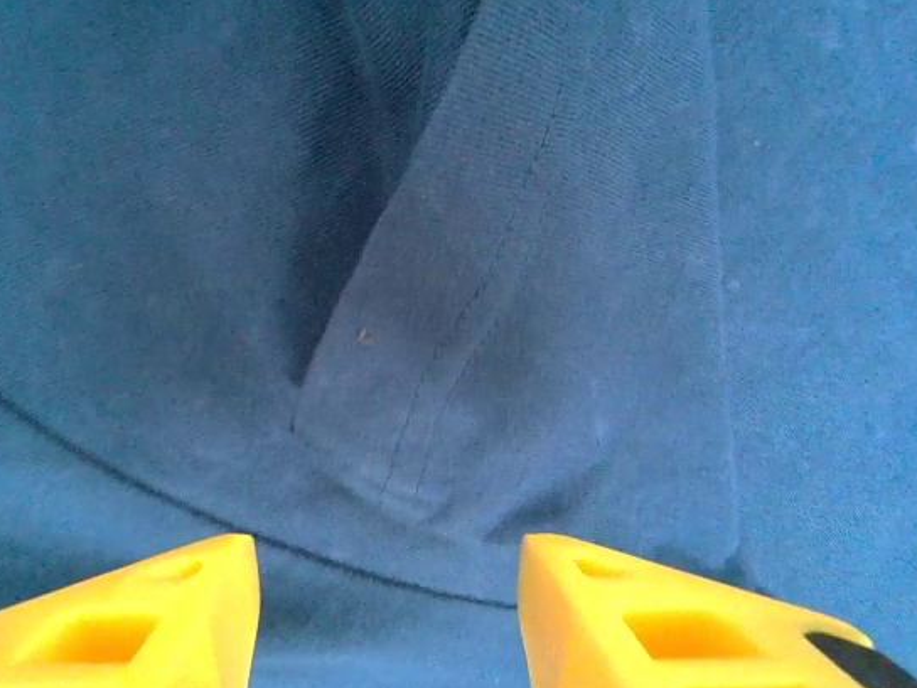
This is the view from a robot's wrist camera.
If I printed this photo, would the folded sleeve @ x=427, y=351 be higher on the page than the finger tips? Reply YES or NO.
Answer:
YES.
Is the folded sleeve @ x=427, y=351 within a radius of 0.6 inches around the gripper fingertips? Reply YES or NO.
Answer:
NO.
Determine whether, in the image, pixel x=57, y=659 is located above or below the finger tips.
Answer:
Below.
